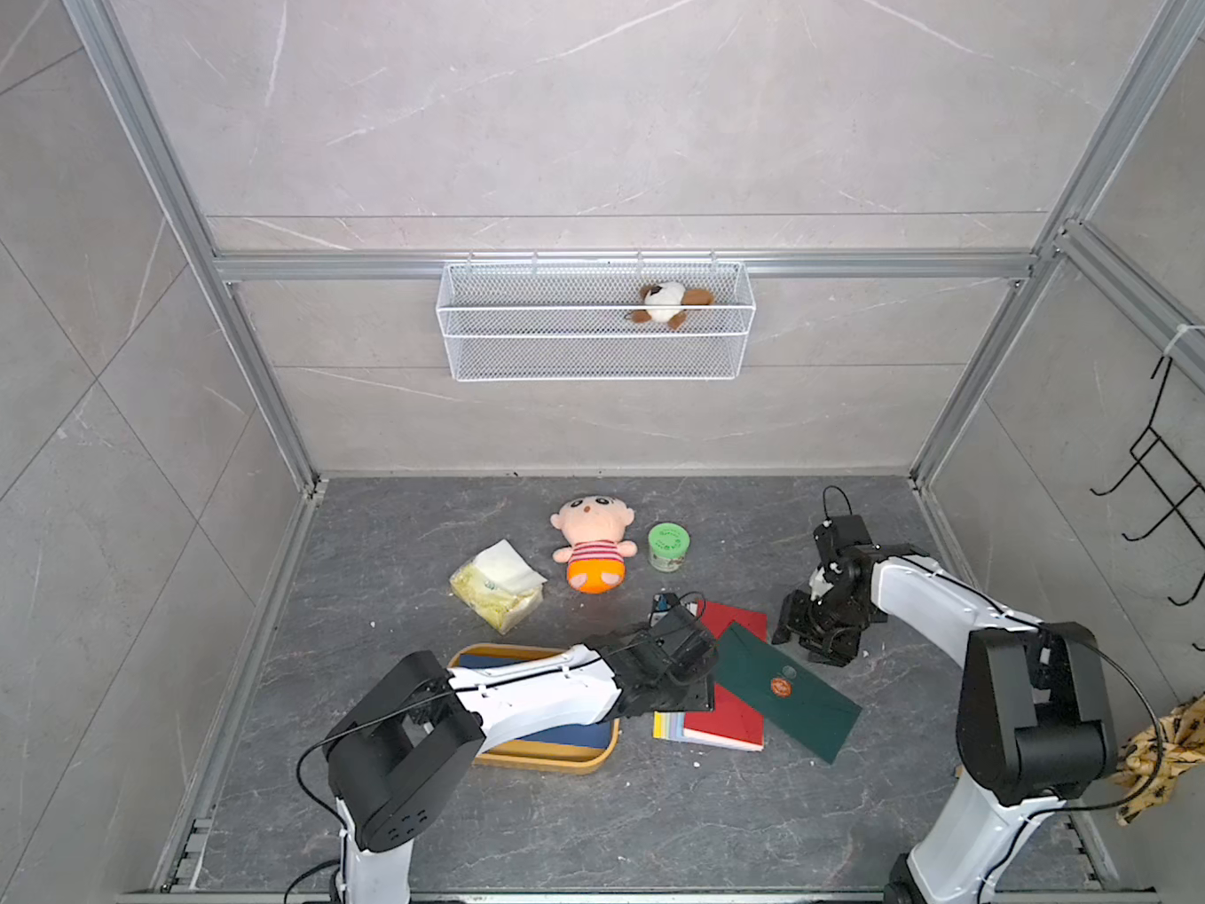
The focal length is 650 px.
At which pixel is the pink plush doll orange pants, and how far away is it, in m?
(594, 523), 1.050 m
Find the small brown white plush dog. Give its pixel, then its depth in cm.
(655, 294), 89.1 cm
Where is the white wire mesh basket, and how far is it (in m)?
(641, 319), 0.899 m
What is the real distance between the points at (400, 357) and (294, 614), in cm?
45.3
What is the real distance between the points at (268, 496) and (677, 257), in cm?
78.6
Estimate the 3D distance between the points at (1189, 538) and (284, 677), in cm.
117.3
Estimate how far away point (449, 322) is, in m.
0.91
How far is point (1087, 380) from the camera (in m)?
0.87
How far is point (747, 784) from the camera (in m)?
0.87
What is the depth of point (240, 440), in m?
1.05
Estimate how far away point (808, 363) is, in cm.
108.3
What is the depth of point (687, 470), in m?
1.25
